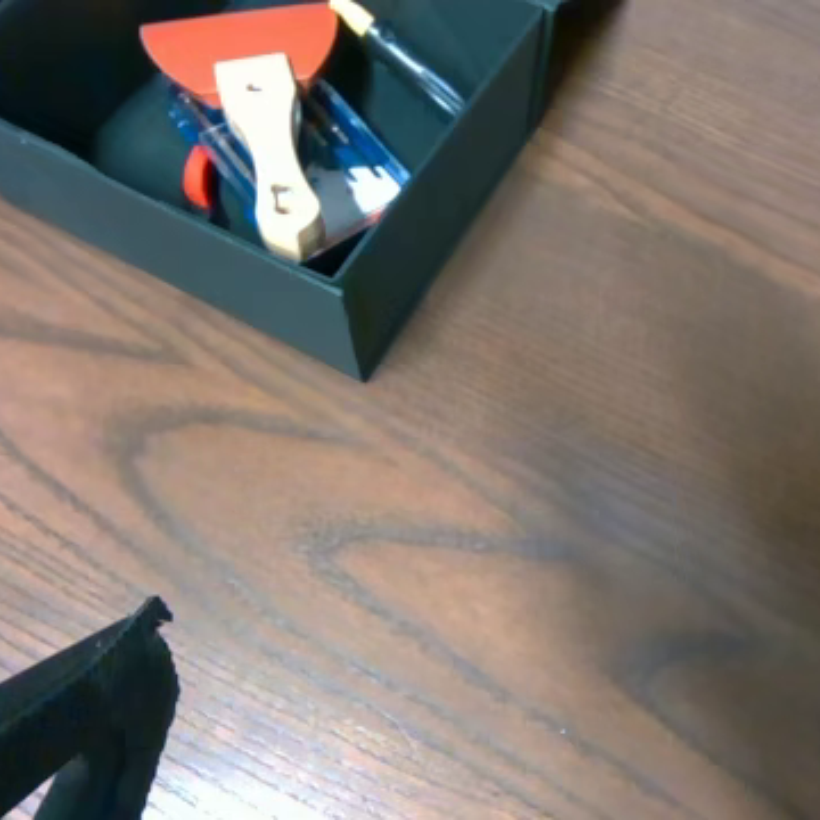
Q1. Please report the left/right offset of the orange blade from the gripper.
[a] right by 0.16 m
[b] left by 0.16 m
A1. b

